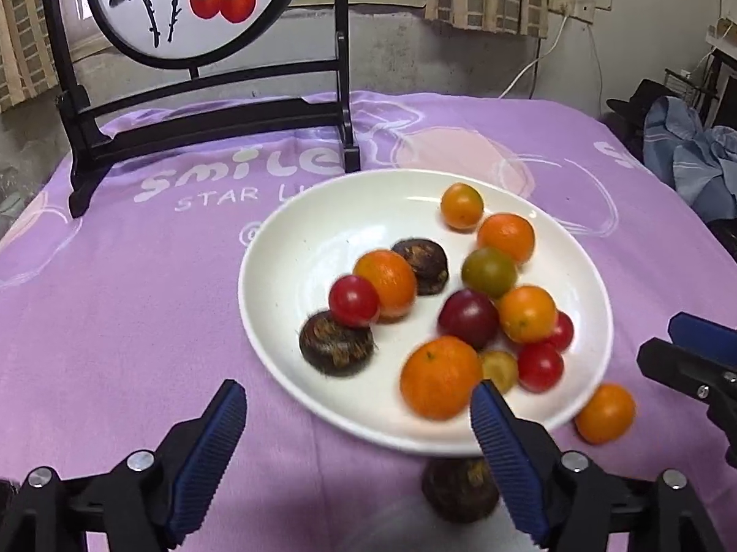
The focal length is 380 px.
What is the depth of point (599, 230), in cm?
31.6
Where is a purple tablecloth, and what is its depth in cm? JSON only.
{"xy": [87, 316], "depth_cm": 25.0}
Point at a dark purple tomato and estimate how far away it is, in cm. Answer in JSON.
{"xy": [468, 319], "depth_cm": 20.7}
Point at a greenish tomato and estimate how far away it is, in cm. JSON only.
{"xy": [488, 273], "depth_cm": 23.7}
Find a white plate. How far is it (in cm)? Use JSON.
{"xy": [301, 231], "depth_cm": 29.1}
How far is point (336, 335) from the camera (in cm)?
20.8
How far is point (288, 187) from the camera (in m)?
0.36
